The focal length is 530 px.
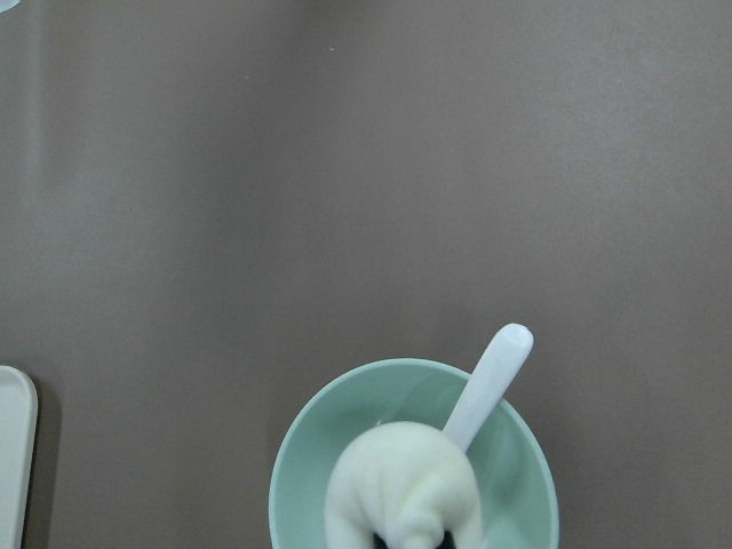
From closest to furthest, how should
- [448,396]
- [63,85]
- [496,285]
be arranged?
[448,396]
[496,285]
[63,85]

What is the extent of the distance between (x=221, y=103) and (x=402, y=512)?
13.74 inches

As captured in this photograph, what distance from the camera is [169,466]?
33.6 centimetres

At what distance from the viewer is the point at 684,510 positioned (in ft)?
0.865

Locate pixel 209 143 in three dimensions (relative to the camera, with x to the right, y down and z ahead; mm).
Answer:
(-122, -100, 410)

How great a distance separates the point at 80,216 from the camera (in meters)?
0.419

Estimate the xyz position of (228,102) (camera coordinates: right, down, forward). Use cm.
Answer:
(-11.0, -13.5, 41.7)

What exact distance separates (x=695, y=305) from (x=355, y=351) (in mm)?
195

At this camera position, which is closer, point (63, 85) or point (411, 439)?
point (411, 439)

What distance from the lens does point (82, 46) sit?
1.576 ft

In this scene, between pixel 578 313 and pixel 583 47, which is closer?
pixel 578 313

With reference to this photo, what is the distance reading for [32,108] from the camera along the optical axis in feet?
1.547

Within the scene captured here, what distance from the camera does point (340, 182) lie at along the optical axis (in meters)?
0.370

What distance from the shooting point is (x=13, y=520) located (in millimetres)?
348

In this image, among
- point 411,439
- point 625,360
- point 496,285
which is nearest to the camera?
point 411,439

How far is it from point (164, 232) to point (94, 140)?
12.1 cm

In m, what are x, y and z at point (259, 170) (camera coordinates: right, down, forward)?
(-0.080, -0.075, 0.390)

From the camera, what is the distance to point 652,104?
0.332 m

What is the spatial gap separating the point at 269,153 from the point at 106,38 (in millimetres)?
220

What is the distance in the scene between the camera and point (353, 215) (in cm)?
36.0

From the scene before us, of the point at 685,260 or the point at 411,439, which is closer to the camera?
the point at 411,439

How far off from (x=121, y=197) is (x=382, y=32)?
0.783 ft

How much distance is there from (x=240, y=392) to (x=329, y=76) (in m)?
0.240
